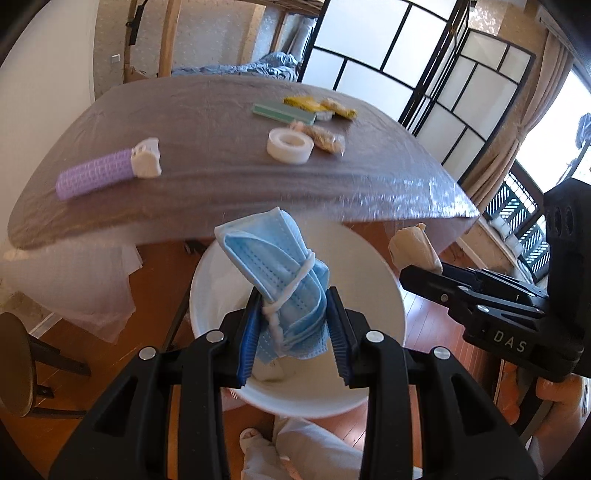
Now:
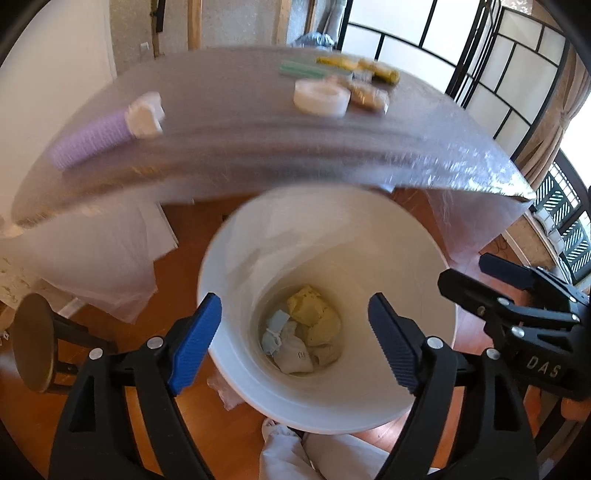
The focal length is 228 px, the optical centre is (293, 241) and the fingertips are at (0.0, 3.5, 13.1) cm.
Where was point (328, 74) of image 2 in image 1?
[295, 121]
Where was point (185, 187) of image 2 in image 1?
[188, 227]
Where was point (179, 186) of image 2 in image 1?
[183, 226]
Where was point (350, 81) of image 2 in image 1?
[313, 126]
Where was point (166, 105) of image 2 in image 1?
[158, 144]
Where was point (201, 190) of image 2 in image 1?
[201, 230]
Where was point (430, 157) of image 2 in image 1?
[377, 194]
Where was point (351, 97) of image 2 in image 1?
[314, 144]
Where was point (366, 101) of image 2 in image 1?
[326, 147]
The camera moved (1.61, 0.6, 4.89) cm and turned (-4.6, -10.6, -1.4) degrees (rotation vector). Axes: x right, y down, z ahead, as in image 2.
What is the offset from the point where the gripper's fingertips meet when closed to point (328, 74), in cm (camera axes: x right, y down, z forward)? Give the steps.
Same point in image 1: (295, 121)
Lens distortion: too large to triangulate
Depth by eye ~ 20.7 cm
Right of the camera ~ 4.1 cm
Down from the camera ~ -19.2 cm
Offset = (right, down, depth) - fingertips = (4.1, -19.2, 20.7) - (0.0, 3.5, 13.1) = (4.1, -22.7, 7.6) cm
Is that point where the fingertips would close? no
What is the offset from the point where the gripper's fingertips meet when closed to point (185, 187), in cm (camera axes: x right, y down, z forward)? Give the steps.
Same point in image 1: (188, 227)
Lens distortion: large, but it has little effect on this depth
With the camera's turn undone = (188, 227) rotated by (4.6, 10.6, 1.4) degrees = (236, 208)
Parallax in x = 236 - 185 = 51 px
Pixels from centre = 236 - 293 = -57 px
Depth = (focal length * move right - pixels from centre * move ahead) / parallax = (228 * 1.61 - (-57) * 4.89) / 51 = (367.08 - (-278.73)) / 51 = 645.81 / 51 = 12.7 cm
Right of the camera ~ -6.7 cm
Down from the camera ~ -3.4 cm
Offset = (right, down, depth) - fingertips = (-6.7, -3.4, 12.7) - (0.0, 3.5, 13.1) = (-6.7, -6.9, -0.4) cm
Is that point where the fingertips would close? no
